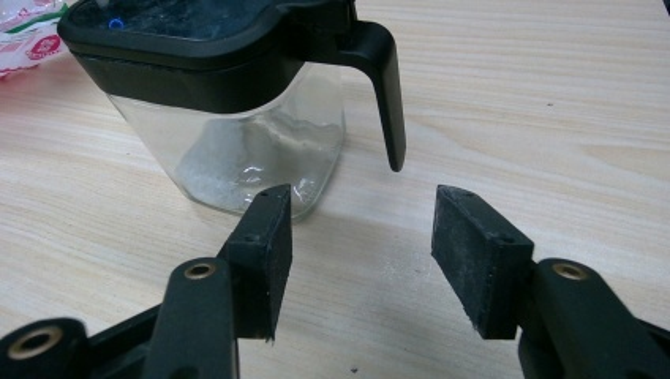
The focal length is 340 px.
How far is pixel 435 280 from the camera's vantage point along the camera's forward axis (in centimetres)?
13.2

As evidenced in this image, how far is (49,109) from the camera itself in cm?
23.1

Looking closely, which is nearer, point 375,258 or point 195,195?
point 375,258

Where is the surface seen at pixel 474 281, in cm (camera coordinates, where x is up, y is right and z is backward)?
(-2.0, 3.1, -7.5)

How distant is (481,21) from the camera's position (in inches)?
9.37

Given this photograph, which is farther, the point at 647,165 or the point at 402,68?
the point at 402,68

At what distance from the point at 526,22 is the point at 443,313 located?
21.1 centimetres

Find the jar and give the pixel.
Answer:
[237,149]

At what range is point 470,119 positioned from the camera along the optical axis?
7.16 inches

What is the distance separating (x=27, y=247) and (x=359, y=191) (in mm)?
161

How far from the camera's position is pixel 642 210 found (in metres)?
0.14

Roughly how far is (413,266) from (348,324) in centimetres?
3.4

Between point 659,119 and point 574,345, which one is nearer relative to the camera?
point 574,345

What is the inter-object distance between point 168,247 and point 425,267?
0.371ft

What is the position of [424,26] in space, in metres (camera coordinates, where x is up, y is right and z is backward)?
(0.116, 0.064, -0.242)

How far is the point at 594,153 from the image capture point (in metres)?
0.16

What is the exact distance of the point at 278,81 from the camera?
0.327 feet

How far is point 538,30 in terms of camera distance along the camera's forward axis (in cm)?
22.4
